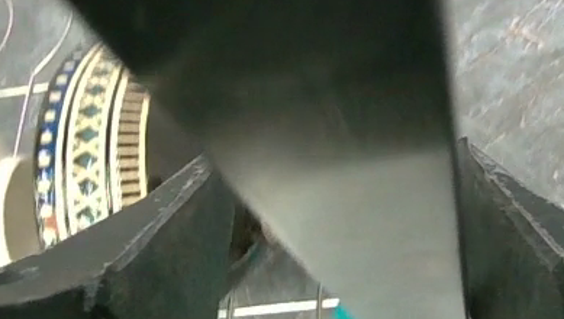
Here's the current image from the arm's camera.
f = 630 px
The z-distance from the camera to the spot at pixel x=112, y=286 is 0.077 m.
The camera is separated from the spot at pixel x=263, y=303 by 0.308 m.
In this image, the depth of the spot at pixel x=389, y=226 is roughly 0.095 m.
